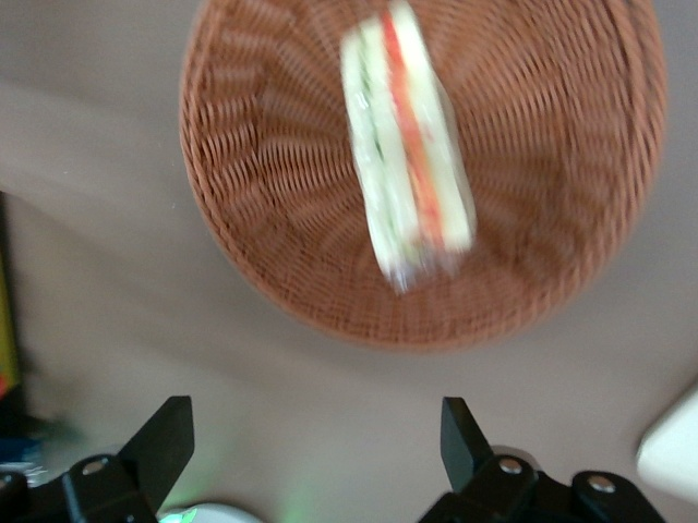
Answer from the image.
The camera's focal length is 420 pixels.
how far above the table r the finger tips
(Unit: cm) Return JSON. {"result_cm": 20.1}
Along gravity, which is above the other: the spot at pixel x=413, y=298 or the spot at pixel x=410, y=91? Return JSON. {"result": "spot at pixel x=410, y=91"}
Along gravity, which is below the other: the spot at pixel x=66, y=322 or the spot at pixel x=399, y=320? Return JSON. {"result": "spot at pixel x=66, y=322"}
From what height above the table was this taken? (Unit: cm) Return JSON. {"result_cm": 31.6}
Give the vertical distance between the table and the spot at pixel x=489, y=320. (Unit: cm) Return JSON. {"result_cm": 4.1}
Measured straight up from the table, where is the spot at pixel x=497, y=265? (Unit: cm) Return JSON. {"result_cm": 1.6}
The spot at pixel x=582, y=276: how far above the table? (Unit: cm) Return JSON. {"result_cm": 5.1}
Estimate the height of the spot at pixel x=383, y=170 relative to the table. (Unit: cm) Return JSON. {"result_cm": 9.9}
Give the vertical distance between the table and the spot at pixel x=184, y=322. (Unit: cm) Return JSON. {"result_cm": 0.0}
